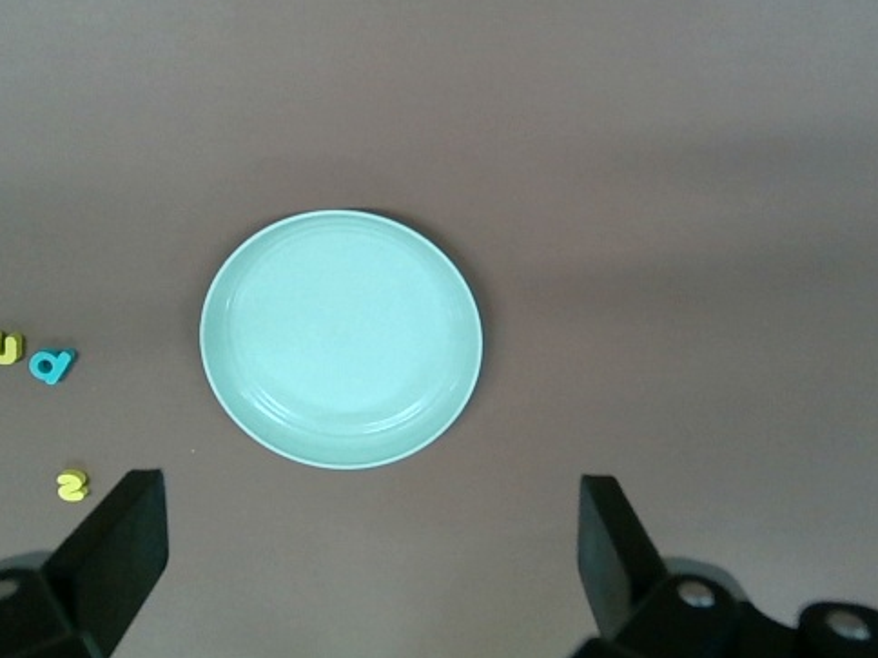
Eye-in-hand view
Operator: For this image, determine the depth of the blue plate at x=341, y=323.
Robot: 20.1 inches
Operator: gripper axis vs the blue plate: inside 1 inch? Write 1 for yes and 0 for no.
Robot: 0
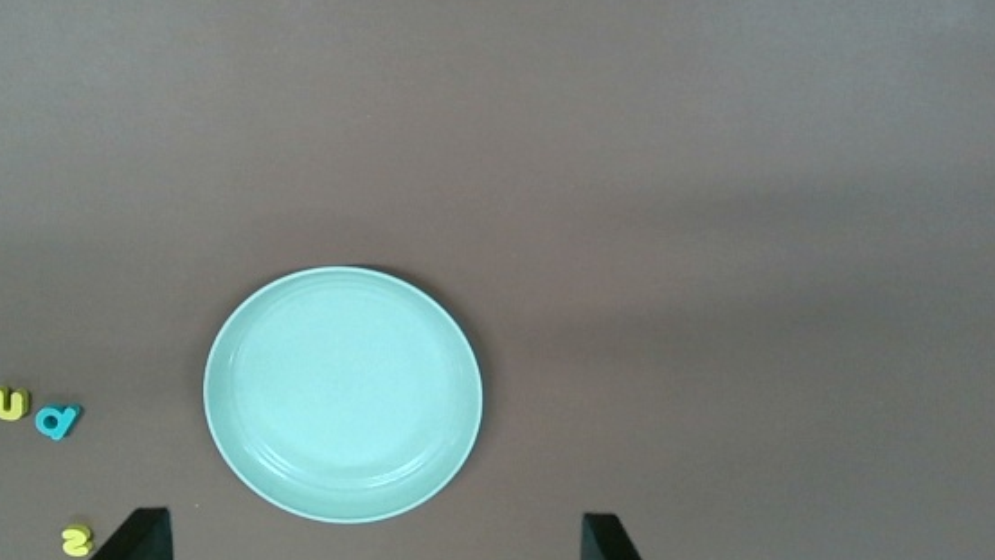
Operator: For this image, determine the depth of the round pale mint-green plate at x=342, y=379.
Robot: 20.2 inches
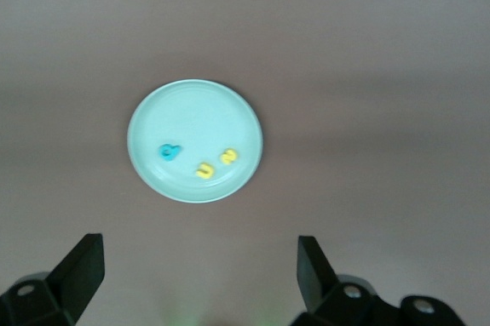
Operator: For this image, determine the depth of the round pale mint-green plate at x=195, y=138.
Robot: 20.2 inches
